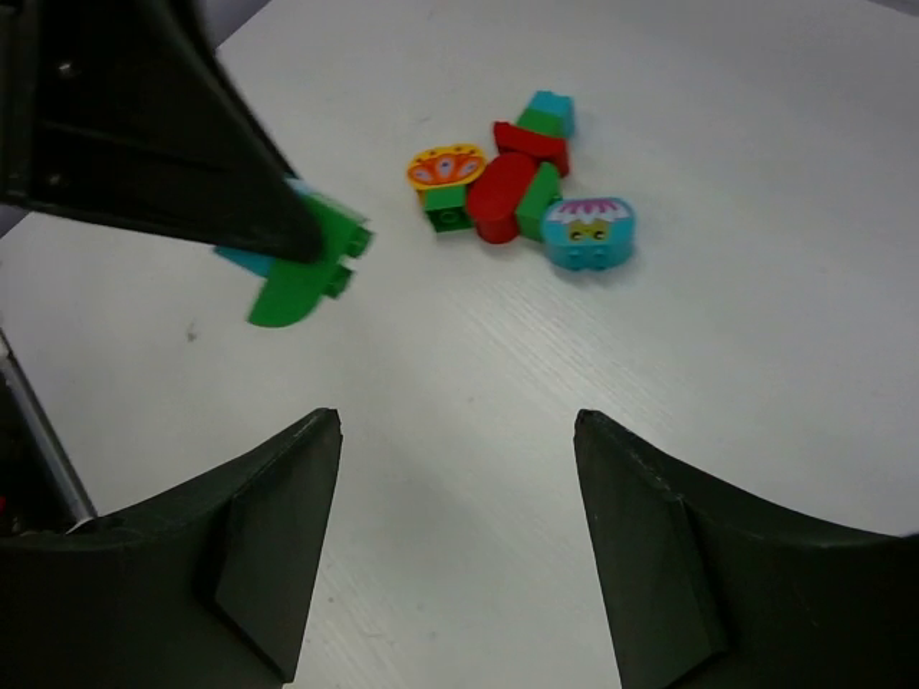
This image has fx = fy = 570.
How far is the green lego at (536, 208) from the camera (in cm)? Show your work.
Real size ≈ 5.3 cm
Edge pixels: (524, 236), (555, 166)
Apparent size = √((555 - 524)² + (236 - 166)²) = 77 px
Distance = focal length · real size / apparent size = 570 · 5.3 / 77 = 39.2 cm
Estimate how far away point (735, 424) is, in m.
0.337
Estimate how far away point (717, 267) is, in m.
0.378
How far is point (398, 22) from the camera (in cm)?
55.6
